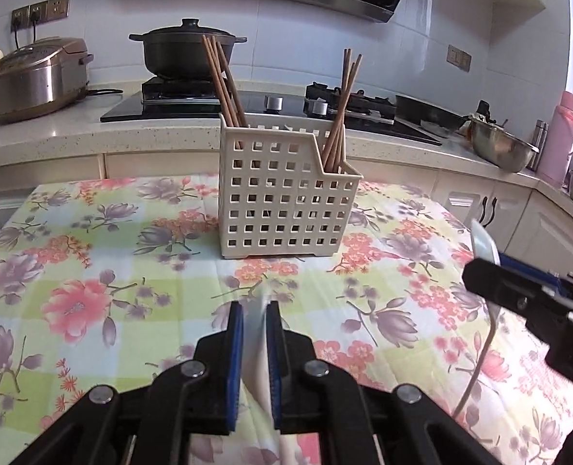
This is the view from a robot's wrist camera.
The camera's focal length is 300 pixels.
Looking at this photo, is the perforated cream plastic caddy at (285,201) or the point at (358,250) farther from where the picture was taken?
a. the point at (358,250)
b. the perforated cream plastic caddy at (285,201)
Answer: a
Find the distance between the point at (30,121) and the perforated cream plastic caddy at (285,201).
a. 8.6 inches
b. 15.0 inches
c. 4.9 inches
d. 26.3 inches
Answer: d
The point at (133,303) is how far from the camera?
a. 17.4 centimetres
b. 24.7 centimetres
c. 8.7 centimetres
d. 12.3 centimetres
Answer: b
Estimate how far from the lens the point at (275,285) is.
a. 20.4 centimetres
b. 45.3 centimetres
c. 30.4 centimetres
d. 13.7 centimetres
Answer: c
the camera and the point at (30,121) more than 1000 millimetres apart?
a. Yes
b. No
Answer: b
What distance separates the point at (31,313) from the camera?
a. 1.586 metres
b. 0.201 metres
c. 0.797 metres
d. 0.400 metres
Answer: b
